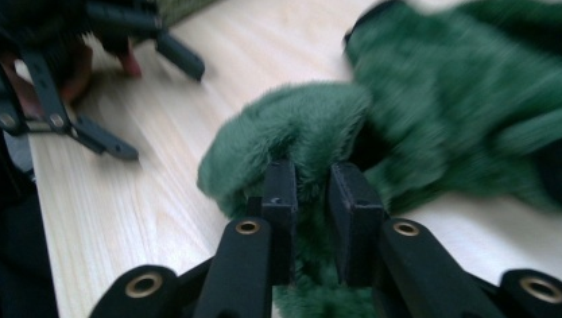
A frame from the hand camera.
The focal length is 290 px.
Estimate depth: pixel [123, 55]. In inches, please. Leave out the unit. 9.9
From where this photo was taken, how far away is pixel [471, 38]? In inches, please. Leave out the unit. 6.5
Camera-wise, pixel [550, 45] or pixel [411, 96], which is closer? pixel [411, 96]
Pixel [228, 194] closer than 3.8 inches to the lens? No
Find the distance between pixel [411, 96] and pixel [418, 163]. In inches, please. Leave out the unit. 1.2
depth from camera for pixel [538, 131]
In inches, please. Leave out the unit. 4.5
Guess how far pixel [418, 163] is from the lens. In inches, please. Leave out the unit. 5.1
